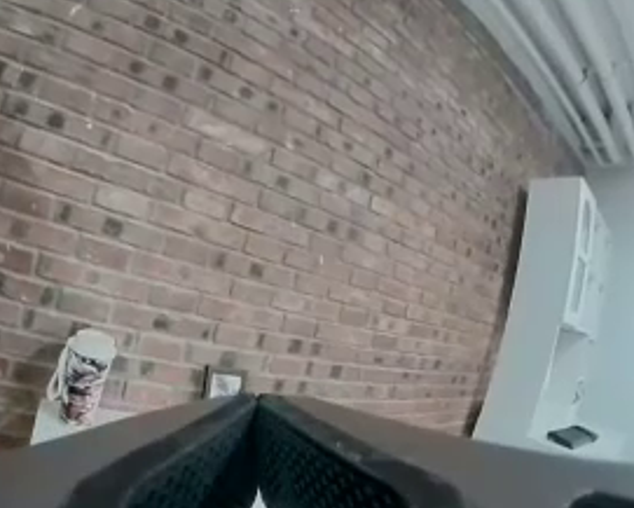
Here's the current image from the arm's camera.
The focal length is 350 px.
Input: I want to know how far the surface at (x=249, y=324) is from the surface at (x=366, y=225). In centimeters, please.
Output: ~45.5 centimetres.
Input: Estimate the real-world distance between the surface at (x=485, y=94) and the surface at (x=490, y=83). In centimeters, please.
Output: ~9.3 centimetres.
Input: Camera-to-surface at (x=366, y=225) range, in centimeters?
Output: ~106.3 centimetres.
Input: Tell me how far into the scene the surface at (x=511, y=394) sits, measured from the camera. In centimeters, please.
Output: ~146.2 centimetres.
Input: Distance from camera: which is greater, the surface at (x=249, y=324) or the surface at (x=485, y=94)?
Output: The surface at (x=485, y=94).
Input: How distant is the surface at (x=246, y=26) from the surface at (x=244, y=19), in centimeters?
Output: ~2.0 centimetres.
